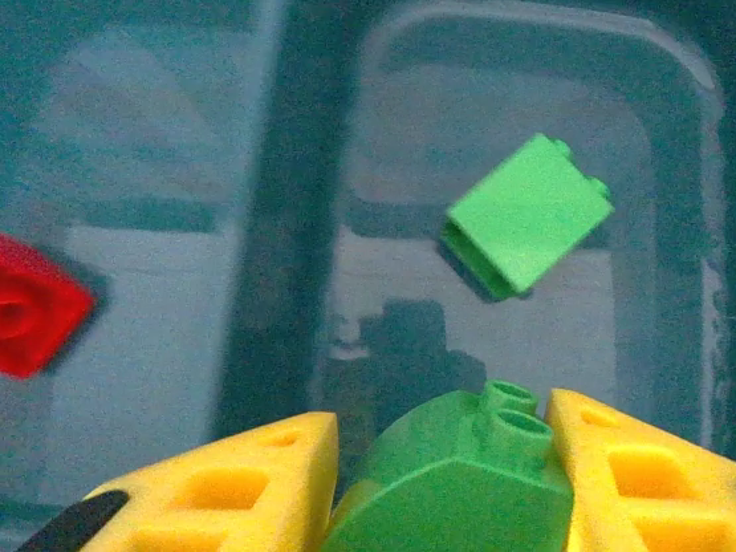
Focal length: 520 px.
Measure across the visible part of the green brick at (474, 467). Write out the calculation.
Real span ≈ 3.0 cm
Opposite edges: (362, 467), (562, 467)
Apparent span = 562 − 362 = 200 px
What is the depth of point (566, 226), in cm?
15.3
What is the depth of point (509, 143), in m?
0.193
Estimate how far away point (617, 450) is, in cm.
7.1
